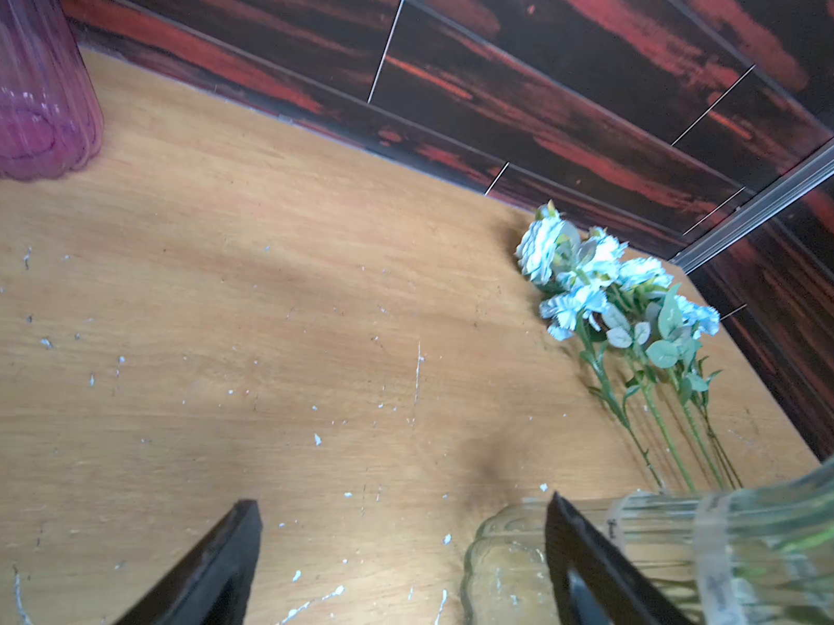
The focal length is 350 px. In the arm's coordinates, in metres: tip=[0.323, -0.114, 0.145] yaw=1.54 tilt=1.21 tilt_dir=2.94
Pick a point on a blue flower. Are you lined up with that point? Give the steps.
Blue flower: pixel (572, 307)
Where the gripper would land if lowered straight down: (291, 574)
Gap right in the picture ~ 0.249 m
Gap up in the picture ~ 0.230 m
Picture right, in the arm's axes = (cos(yaw), sin(yaw)) = (cos(1.54), sin(1.54)) = (0.031, 1.000)
Picture up, in the arm's axes = (-sin(yaw), cos(yaw)) = (-1.000, 0.031)
Move = gap right * picture right + gap up * picture up = 0.249 * (0.031, 1.000) + 0.230 * (-1.000, 0.031) = (-0.222, 0.256) m
Target = tip + move = (0.323, -0.114) + (-0.222, 0.256) = (0.101, 0.142) m
Length of the move = sqrt((-0.222)**2 + 0.256**2) = 0.339 m
Lined up (within 0.02 m)? 0.339 >= 0.02, so no
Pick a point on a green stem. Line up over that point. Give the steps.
Green stem: pixel (648, 387)
Where the gripper would land if lowered straight down: (291, 574)
Gap right in the picture ~ 0.379 m
Gap up in the picture ~ 0.184 m
Picture right, in the arm's axes = (cos(yaw), sin(yaw)) = (cos(1.54), sin(1.54)) = (0.031, 1.000)
Picture up, in the arm's axes = (-sin(yaw), cos(yaw)) = (-1.000, 0.031)
Move = gap right * picture right + gap up * picture up = 0.379 * (0.031, 1.000) + 0.184 * (-1.000, 0.031) = (-0.172, 0.385) m
Target = tip + move = (0.323, -0.114) + (-0.172, 0.385) = (0.151, 0.271) m
Length of the move = sqrt((-0.172)**2 + 0.385**2) = 0.422 m
Lined up before the move (within 0.02 m)? 0.422 >= 0.02, so no
